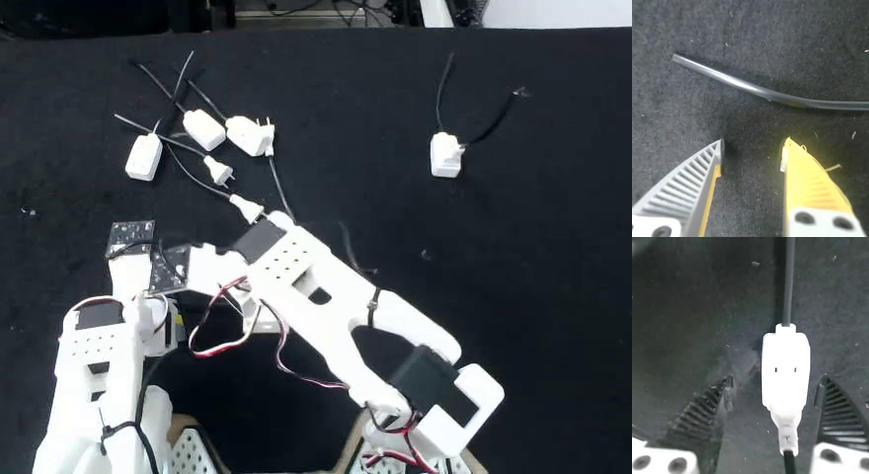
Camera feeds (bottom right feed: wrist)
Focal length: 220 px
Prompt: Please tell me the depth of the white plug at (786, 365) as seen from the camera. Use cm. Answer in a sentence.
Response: In this image, the depth of the white plug at (786, 365) is roughly 12.9 centimeters.

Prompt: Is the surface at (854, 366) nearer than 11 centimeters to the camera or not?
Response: No.

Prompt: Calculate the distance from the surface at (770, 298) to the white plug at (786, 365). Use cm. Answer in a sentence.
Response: The distance from the surface at (770, 298) to the white plug at (786, 365) is 4.1 centimeters.

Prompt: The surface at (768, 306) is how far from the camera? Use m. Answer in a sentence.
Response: In this image, the depth of the surface at (768, 306) is roughly 0.136 meters.

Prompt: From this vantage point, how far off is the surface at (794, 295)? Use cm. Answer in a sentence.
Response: Relative to the camera, the surface at (794, 295) sits at a depth of 13.2 centimeters.

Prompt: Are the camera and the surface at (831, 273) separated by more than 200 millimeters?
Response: No.

